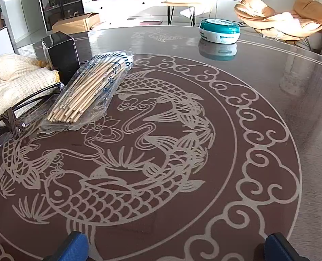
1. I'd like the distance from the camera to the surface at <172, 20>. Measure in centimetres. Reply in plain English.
240.2 cm from the camera.
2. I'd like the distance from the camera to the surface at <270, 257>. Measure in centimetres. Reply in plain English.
8.1 cm from the camera.
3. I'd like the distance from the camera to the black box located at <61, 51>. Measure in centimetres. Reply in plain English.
21.0 cm from the camera.
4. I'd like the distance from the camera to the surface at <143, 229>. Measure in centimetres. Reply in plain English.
10.6 cm from the camera.
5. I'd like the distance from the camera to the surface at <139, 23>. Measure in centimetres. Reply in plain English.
241.1 cm from the camera.
